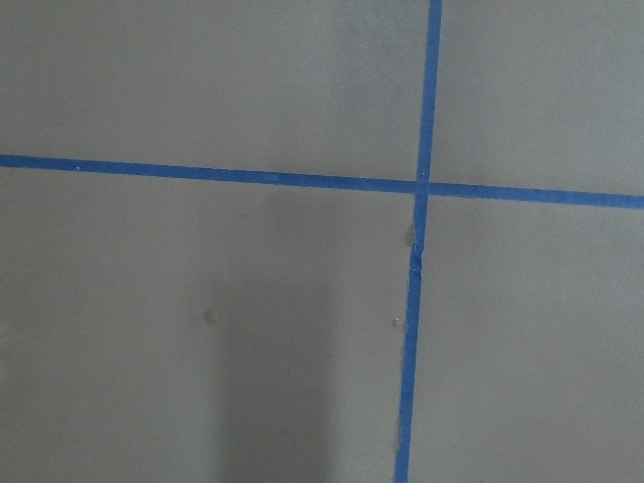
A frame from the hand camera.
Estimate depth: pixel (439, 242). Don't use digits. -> three hundred sixty-seven millimetres
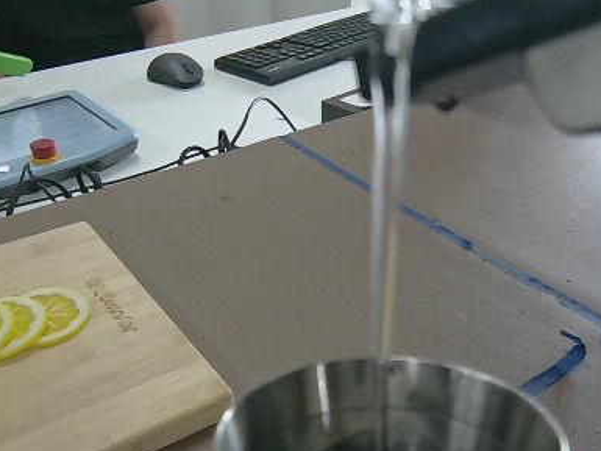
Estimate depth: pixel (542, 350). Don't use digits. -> four hundred fifty millimetres
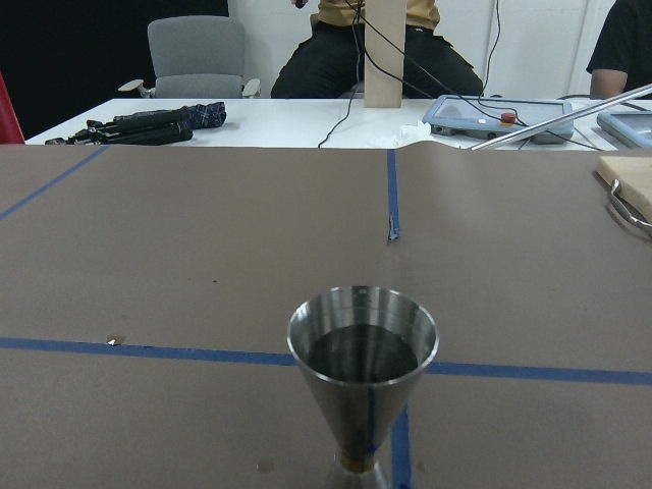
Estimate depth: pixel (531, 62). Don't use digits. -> two thousand three hundred twelve millimetres
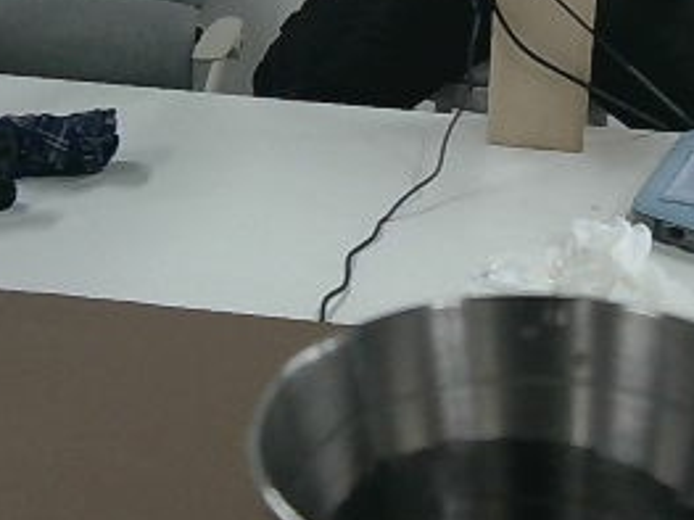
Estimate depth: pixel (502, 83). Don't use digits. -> one thousand one hundred forty-two millimetres
